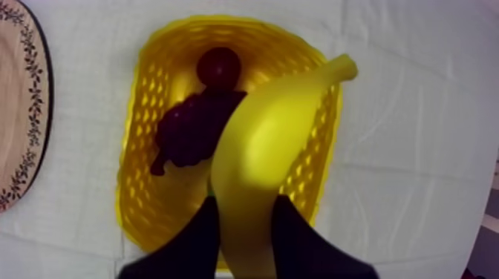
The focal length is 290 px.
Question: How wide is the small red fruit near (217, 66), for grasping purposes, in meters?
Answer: 0.044 meters

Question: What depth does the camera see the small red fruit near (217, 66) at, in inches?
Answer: 10.8 inches

